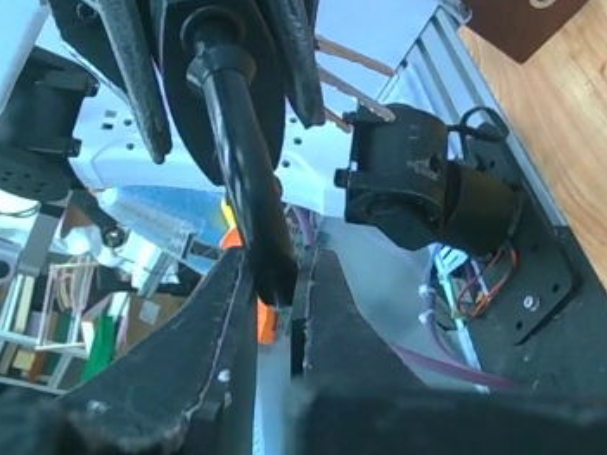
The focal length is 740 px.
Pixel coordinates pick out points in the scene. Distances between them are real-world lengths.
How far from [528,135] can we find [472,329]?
159 mm

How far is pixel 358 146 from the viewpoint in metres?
0.512

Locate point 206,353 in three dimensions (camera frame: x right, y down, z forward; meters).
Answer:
(-0.012, 0.015, 0.090)

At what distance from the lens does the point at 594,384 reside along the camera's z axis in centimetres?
46.0

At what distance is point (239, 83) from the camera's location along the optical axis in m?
0.140

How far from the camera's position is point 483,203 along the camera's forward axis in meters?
0.541

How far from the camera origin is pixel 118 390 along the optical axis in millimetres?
78

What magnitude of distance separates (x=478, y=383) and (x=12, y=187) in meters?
0.357

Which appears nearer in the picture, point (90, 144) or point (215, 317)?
point (215, 317)

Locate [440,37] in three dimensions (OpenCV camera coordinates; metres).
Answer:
(0.143, -0.200, 0.769)

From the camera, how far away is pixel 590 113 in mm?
532

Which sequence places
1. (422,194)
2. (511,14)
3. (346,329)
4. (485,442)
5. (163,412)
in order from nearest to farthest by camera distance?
(485,442)
(163,412)
(346,329)
(422,194)
(511,14)

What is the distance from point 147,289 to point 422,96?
94.6 centimetres

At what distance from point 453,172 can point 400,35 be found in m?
0.317

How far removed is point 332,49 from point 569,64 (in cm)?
28.9

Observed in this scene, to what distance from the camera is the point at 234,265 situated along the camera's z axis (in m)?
0.127

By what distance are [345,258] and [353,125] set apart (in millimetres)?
314

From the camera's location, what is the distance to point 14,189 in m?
0.521

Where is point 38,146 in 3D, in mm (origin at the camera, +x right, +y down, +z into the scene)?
(-181, -56, 503)

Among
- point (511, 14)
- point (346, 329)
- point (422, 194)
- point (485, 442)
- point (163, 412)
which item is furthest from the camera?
point (511, 14)

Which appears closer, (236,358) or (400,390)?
(400,390)

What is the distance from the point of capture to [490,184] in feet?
1.801

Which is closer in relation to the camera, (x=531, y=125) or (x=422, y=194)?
(x=422, y=194)
